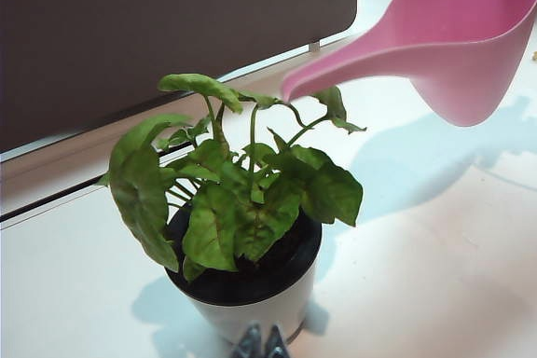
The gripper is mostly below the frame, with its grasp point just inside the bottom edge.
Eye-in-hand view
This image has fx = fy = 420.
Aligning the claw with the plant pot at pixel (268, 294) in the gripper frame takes 2.1 cm to the left and 15.1 cm down.
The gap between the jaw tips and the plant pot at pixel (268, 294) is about 22.4 cm.
